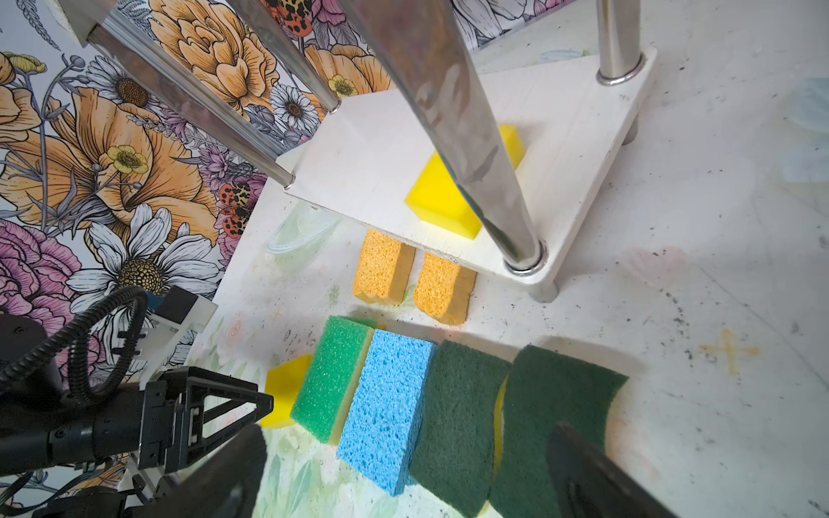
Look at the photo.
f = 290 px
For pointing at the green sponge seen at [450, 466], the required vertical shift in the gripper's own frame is down.
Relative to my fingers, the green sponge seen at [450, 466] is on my right.
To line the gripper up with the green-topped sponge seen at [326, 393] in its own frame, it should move 0.082 metres left and 0.155 metres down.
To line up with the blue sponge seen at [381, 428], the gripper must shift left.
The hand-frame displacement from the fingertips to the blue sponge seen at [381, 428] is 0.021 metres left, 0.150 metres down and 0.117 metres forward.
